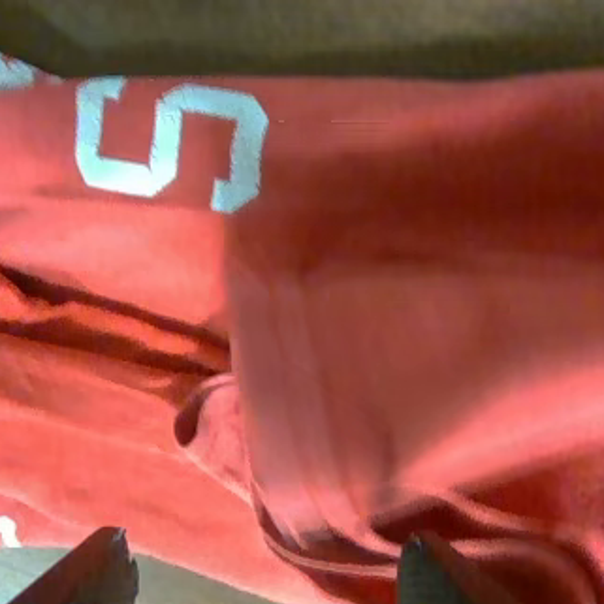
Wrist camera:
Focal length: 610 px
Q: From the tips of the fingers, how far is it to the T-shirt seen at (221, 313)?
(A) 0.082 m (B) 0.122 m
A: A
